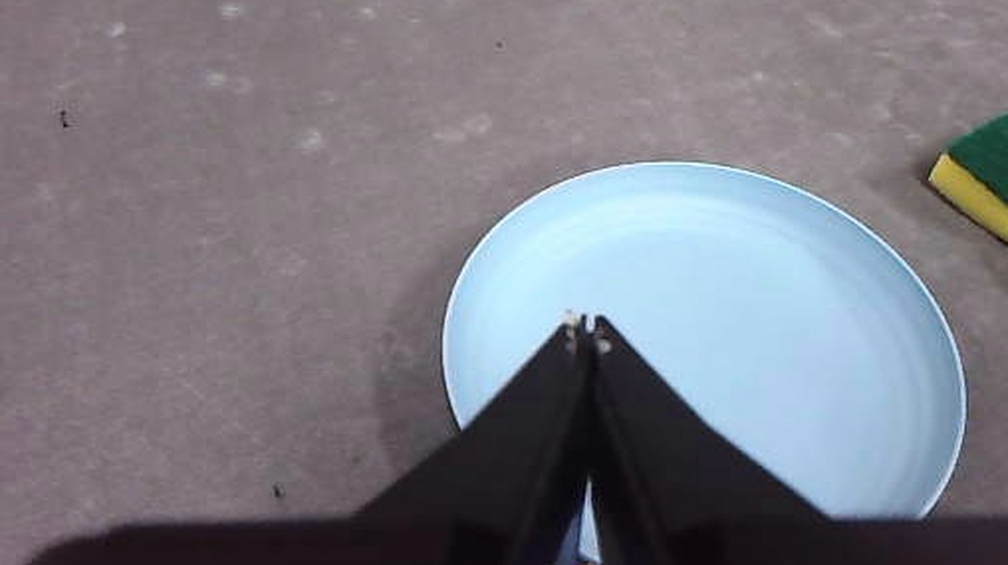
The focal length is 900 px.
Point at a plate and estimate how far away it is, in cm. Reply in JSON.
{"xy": [784, 322], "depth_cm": 38.4}
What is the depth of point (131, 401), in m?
0.346
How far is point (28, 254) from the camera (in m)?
0.399
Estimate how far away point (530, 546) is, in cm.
8.4
